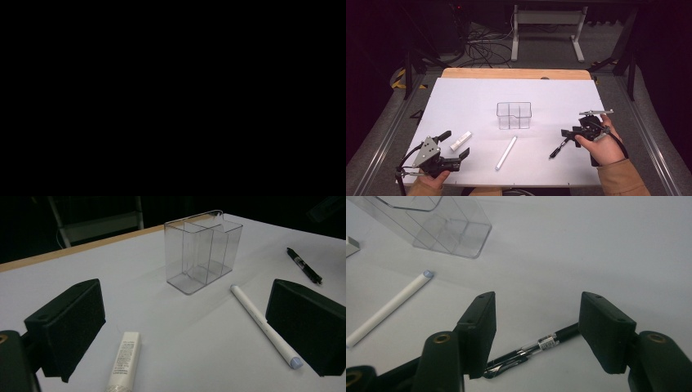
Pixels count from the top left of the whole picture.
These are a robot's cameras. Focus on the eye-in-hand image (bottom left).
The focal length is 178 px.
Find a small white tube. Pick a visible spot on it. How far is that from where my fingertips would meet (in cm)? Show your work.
Where the fingertips would meet: pixel (180, 286), depth ≈ 10.8 cm
Small white tube: pixel (124, 358), depth ≈ 17.6 cm
Ahead = object depth − fingertip depth = 17.6 − 10.8 = 6.8 cm
Right of the fingertips ≈ -5.3 cm
Down from the fingertips ≈ 6.9 cm
Straight-line distance = √(ahead² + right² + down²) = √(6.8² + (-5.3)² + 6.9²) = 11.0 cm
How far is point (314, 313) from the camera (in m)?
0.07
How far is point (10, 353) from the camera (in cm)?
5.0
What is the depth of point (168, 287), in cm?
31.0
